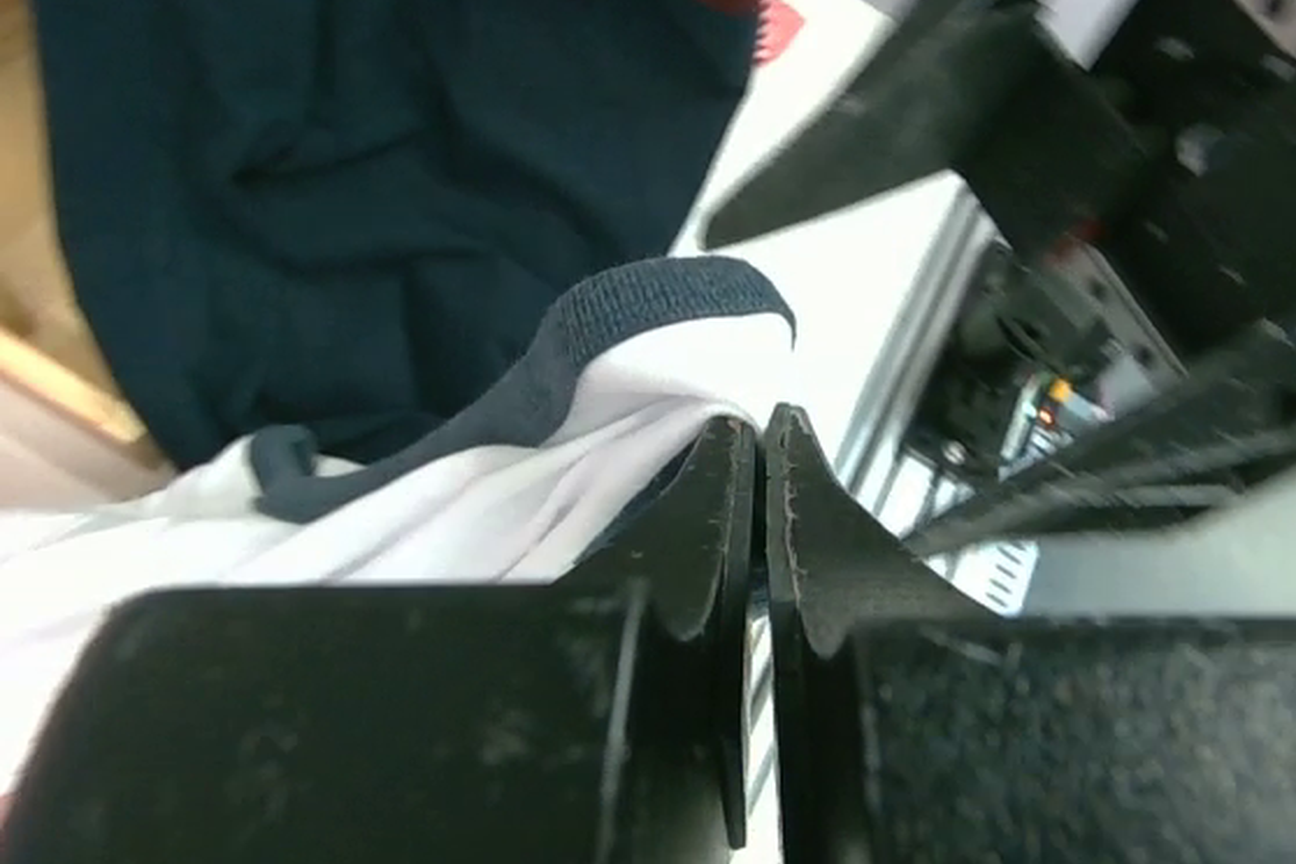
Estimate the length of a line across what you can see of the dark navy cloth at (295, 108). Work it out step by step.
True span ≈ 31.4 cm
Edges: (47, 108), (732, 108)
Span in pixels = 732 − 47 = 685 px
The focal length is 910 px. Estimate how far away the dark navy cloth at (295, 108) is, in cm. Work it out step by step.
Depth = focal length × true span / span in pixels = 910 × 31.4 / 685 = 41.7 cm
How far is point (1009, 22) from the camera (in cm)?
19.6
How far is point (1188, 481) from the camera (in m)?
0.183
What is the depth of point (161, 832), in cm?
2.9
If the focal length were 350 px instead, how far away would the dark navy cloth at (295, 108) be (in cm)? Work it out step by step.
Depth = focal length × true span / span in pixels = 350 × 31.4 / 685 = 16.0 cm
